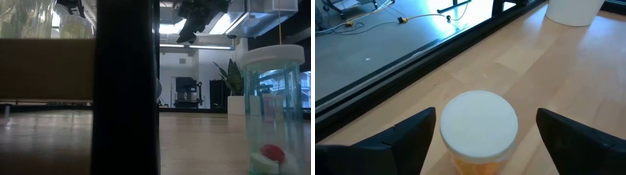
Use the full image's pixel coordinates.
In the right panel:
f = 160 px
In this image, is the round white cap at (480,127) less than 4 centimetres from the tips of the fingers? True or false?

True

